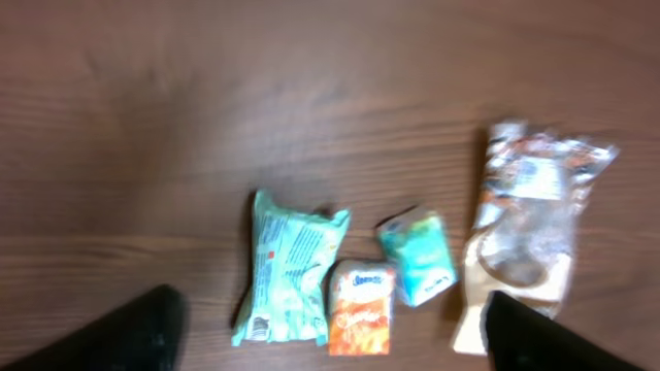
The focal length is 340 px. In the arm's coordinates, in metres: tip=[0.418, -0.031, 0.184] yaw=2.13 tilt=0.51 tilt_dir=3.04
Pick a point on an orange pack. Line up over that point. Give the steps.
Orange pack: pixel (363, 279)
Spot straight below the gripper: (260, 220)
Gap right in the image ≈ 0.082 m
Gap up in the image ≈ -0.054 m
Image right, in the arm's axes = (cos(yaw), sin(yaw)) = (cos(2.13), sin(2.13)) = (-0.531, 0.848)
Image up, in the arm's axes = (-sin(yaw), cos(yaw)) = (-0.848, -0.531)
Move = gap right × image right + gap up × image up = 0.082 × (-0.531, 0.848) + (-0.054) × (-0.848, -0.531) = (0.002, 0.098) m
Goal = tip + move = (0.418, -0.031) + (0.002, 0.098) = (0.420, 0.067) m
Distance to move = √(0.002² + 0.098²) = 0.098 m
Lined up to begin with (within 0.02 m)? 0.098 ≥ 0.02, so no
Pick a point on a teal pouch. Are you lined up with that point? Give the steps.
Teal pouch: pixel (296, 237)
Spot straight below the gripper: (260, 220)
Gap right in the image ≈ 0.026 m
Gap up in the image ≈ -0.014 m
Image right, in the arm's axes = (cos(yaw), sin(yaw)) = (cos(2.13), sin(2.13)) = (-0.531, 0.848)
Image up, in the arm's axes = (-sin(yaw), cos(yaw)) = (-0.848, -0.531)
Move = gap right × image right + gap up × image up = 0.026 × (-0.531, 0.848) + (-0.014) × (-0.848, -0.531) = (-0.002, 0.029) m
Goal = tip + move = (0.418, -0.031) + (-0.002, 0.029) = (0.416, -0.002) m
Distance to move = √((-0.002)² + 0.029²) = 0.029 m
Lined up (within 0.02 m)? 0.029 ≥ 0.02, so no
